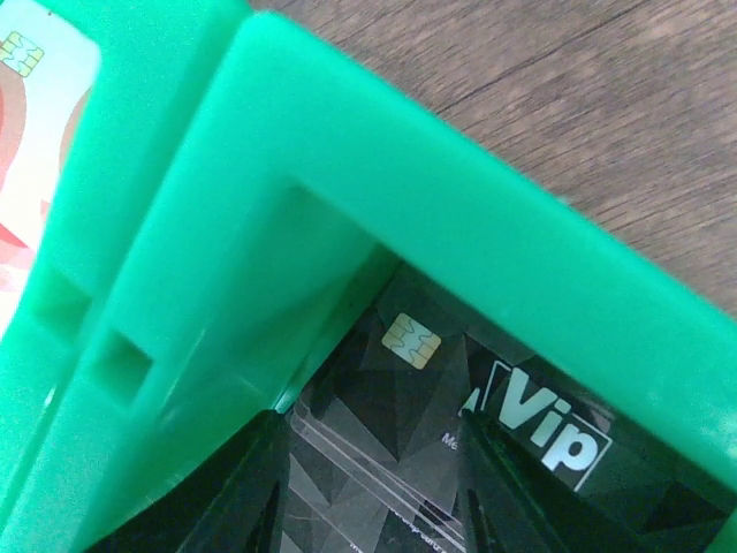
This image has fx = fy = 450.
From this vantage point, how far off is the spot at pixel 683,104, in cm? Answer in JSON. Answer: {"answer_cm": 9.7}
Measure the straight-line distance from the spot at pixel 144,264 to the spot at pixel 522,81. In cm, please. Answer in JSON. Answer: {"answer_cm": 9.1}
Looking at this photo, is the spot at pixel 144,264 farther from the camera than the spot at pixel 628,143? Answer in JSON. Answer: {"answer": false}
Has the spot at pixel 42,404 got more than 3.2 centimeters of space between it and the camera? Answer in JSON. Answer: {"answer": true}
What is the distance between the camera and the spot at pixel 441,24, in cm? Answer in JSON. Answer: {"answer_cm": 10.6}
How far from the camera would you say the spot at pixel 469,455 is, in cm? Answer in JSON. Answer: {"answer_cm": 9.0}
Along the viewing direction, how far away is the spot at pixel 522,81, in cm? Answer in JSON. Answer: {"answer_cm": 10.4}
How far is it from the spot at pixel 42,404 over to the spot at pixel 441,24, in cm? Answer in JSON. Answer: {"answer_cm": 11.4}
